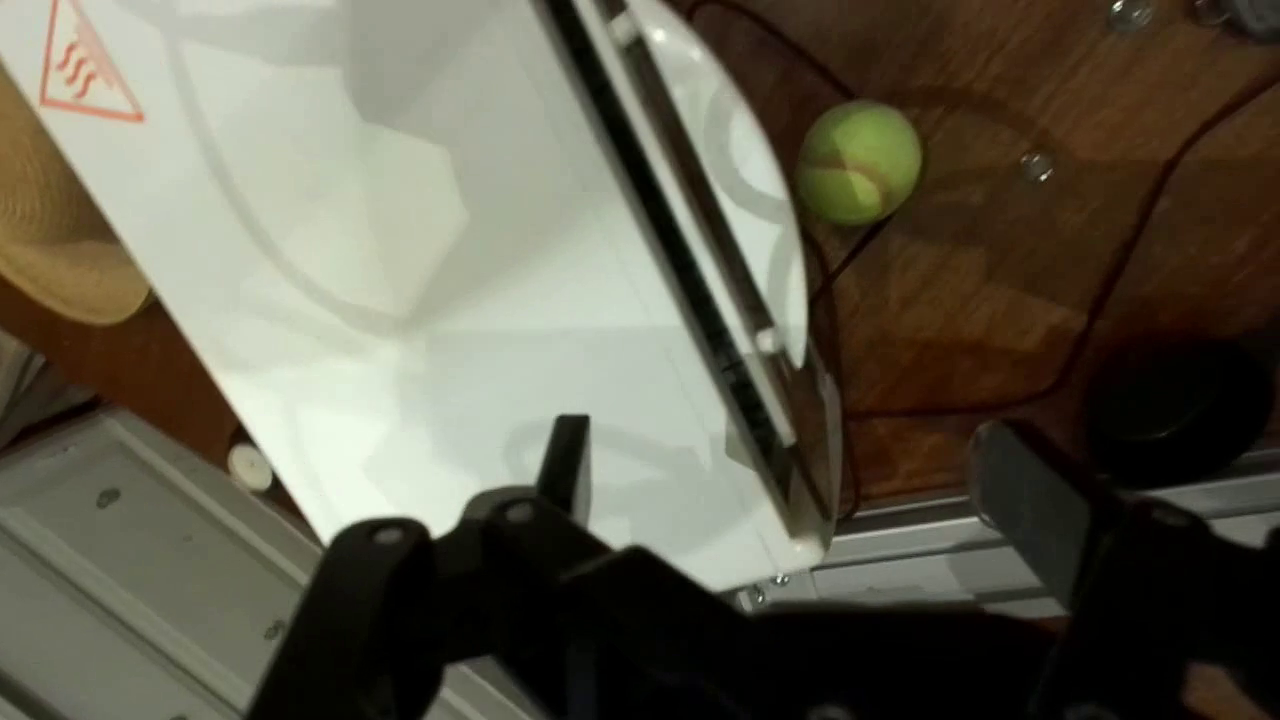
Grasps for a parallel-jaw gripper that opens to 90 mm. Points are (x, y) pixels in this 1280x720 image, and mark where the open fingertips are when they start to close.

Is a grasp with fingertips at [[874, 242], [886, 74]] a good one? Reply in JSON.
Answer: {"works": true}

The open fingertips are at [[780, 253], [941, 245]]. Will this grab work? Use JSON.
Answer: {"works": false, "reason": "misses"}

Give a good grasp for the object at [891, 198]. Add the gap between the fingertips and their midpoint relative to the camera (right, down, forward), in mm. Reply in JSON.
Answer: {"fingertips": [[777, 175], [939, 149]], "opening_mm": 83, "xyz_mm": [112, -106, 389]}

